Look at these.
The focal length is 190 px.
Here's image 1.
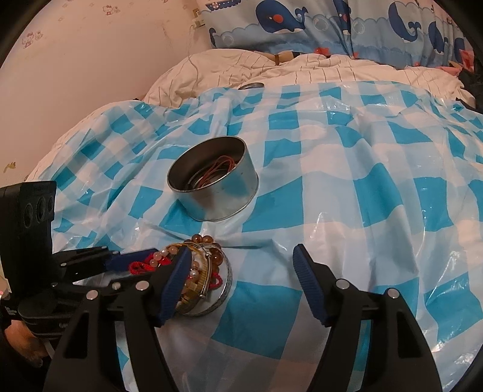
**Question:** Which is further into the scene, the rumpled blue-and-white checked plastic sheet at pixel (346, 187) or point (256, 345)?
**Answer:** rumpled blue-and-white checked plastic sheet at pixel (346, 187)

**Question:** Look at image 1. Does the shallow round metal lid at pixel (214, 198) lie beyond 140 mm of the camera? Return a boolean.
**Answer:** True

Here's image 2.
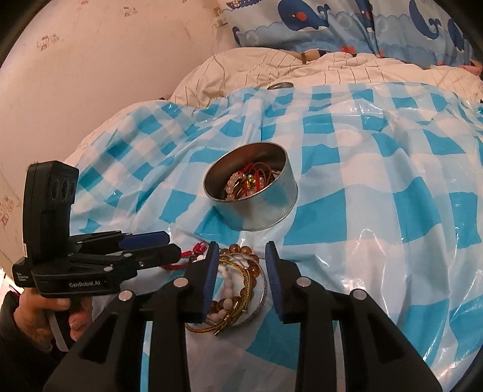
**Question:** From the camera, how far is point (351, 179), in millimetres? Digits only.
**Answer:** 158

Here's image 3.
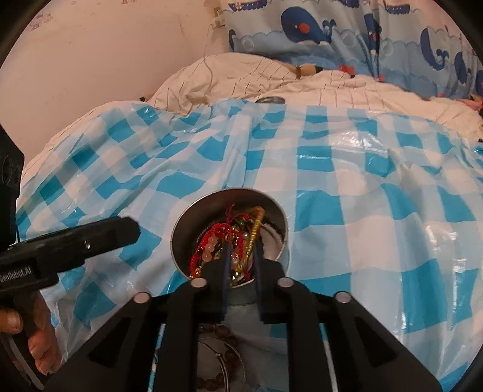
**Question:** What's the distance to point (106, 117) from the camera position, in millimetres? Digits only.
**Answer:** 308

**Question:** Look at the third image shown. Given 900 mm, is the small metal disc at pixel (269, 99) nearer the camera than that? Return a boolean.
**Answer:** True

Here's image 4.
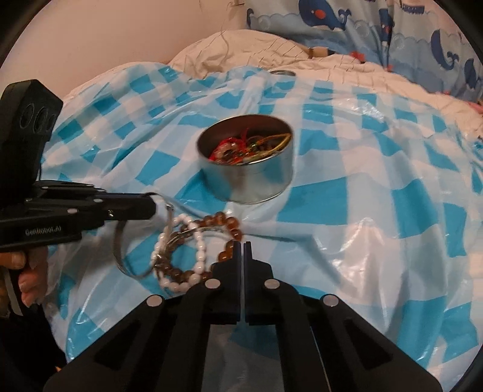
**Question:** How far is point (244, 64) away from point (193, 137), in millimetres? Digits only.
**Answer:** 645

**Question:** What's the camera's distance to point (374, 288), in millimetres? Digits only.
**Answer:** 92

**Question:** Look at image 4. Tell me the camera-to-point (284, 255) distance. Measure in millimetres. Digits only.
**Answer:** 133

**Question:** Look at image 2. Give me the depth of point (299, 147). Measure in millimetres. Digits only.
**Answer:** 261

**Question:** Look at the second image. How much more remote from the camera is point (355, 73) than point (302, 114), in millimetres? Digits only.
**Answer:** 109

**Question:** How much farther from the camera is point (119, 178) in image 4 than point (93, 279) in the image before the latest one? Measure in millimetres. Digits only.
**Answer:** 58

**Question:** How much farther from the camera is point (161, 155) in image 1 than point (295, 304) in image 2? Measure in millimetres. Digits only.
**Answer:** 240

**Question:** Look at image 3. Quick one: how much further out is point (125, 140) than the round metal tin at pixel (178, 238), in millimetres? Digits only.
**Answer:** 203

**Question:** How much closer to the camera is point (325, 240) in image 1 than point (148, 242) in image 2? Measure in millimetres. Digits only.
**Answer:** 54

